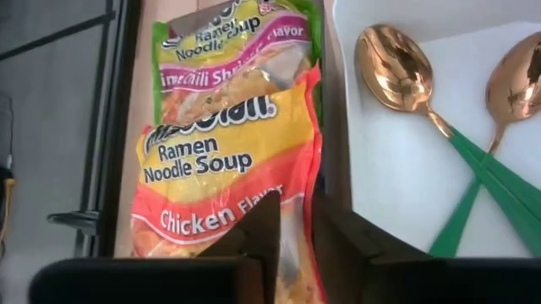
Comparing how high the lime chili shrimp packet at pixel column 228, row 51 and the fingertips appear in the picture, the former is higher.
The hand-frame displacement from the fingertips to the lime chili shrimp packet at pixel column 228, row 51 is 38 mm left, 58 mm up and 85 mm forward.
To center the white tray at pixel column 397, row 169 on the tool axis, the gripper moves 81 mm right and 22 mm down.
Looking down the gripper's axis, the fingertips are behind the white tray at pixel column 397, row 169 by 87 mm.
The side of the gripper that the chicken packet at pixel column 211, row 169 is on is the left.
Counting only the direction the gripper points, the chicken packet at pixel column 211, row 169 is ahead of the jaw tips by 34 mm.
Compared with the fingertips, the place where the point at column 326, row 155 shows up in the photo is higher.
